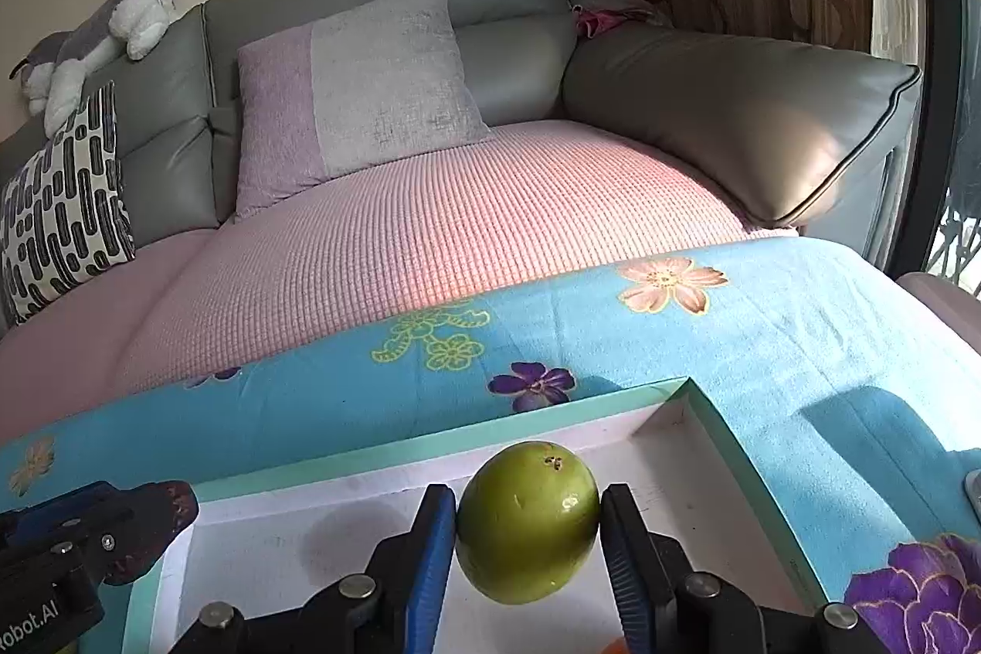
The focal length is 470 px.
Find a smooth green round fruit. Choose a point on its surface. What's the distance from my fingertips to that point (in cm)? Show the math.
Where the fingertips would meet: at (526, 506), depth ≈ 12.9 cm
Smooth green round fruit: at (527, 515), depth ≈ 10.8 cm
Forward = object depth - fingertip depth = 10.8 - 12.9 = -2.1 cm
Right of the fingertips ≈ 0.0 cm
Down from the fingertips ≈ -0.4 cm
Total distance = sqrt(forward^2 + right^2 + down^2) = sqrt((-2.1)^2 + 0.0^2 + (-0.4)^2) = 2.1 cm
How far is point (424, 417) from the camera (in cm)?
26.1
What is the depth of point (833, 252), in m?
0.342
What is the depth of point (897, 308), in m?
0.274
